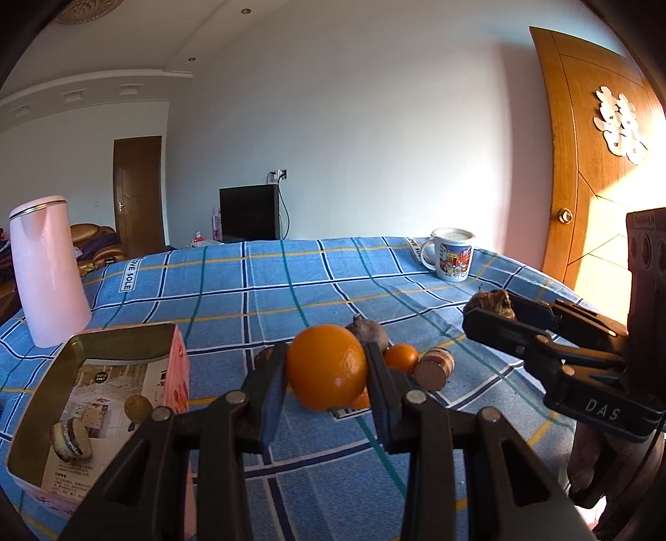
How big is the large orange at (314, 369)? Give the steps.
Physical size ≈ 3.3 cm
Edges: (287, 375), (365, 358)
Size in the image = sqrt((365 - 287)^2 + (375 - 358)^2) = 80 px
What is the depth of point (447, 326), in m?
0.309
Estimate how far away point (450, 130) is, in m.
0.969
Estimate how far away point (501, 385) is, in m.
0.195
